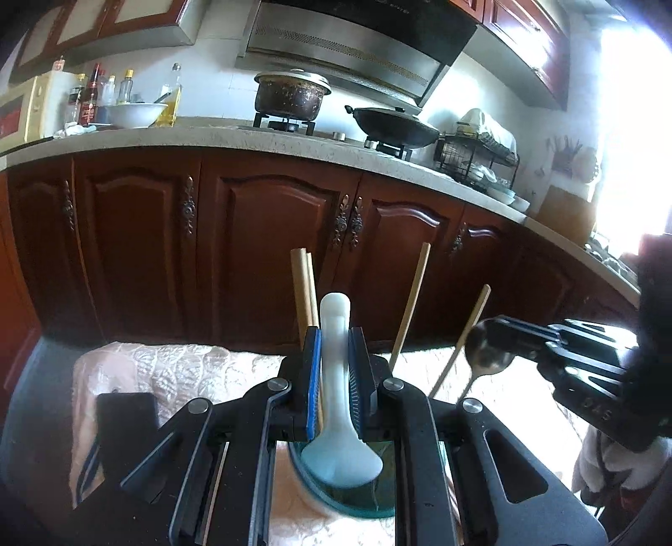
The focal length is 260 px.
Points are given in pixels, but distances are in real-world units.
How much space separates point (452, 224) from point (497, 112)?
109.7 cm

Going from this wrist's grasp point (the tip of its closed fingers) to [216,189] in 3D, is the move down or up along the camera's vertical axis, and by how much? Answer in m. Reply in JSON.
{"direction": "up", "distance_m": 0.237}

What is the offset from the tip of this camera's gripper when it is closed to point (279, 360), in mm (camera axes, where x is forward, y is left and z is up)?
(144, 58, -61)

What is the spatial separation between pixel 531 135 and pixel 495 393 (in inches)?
74.34

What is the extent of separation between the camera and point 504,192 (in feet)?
3.398

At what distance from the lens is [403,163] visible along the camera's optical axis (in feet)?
2.039

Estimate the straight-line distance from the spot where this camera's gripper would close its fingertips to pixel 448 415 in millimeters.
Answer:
73

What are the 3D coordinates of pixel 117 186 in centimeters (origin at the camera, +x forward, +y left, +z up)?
(45.1, 53.6, 22.1)

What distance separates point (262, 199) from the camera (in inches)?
23.50

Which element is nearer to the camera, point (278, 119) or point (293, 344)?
point (278, 119)

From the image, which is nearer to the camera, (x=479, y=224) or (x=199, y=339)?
(x=199, y=339)

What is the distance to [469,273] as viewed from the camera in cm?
93.8

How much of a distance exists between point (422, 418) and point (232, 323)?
2.578 ft

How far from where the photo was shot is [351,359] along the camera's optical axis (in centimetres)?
9.8

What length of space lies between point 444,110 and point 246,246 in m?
1.215

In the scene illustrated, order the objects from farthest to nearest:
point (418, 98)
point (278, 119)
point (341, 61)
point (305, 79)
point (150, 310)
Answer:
point (418, 98) → point (341, 61) → point (278, 119) → point (150, 310) → point (305, 79)

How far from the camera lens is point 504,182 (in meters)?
1.141

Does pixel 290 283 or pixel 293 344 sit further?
pixel 293 344

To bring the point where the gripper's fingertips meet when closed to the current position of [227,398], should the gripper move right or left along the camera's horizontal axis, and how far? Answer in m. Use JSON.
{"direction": "left", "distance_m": 0.106}

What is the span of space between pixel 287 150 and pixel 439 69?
0.935 meters

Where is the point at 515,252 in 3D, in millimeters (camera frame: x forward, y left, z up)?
(911, -788, 97)

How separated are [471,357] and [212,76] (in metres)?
1.228

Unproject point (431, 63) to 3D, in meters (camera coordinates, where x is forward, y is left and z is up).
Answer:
(0.811, -0.449, 0.955)

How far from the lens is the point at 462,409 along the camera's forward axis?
0.068m

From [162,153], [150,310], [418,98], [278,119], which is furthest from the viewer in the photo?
[418,98]

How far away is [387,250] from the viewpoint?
30.50 inches

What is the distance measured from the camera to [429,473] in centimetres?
4.4
